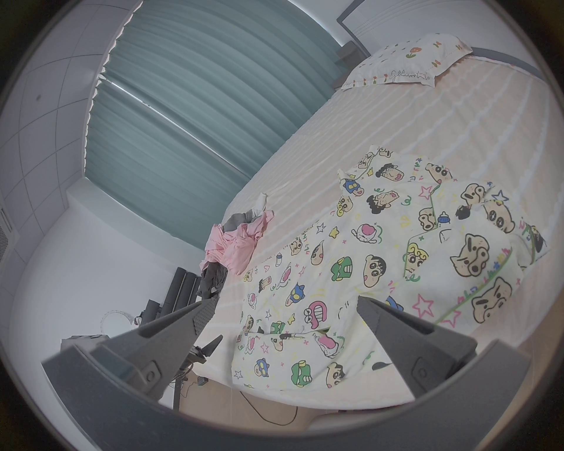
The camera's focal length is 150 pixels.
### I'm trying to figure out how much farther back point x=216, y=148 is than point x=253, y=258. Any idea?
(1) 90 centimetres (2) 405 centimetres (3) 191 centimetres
1

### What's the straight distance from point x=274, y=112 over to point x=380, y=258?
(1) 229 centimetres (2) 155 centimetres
2

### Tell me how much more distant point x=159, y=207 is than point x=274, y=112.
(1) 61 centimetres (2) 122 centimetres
1

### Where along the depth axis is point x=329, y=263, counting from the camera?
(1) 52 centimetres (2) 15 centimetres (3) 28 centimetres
3

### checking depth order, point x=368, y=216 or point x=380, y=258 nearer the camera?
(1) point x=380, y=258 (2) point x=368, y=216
1

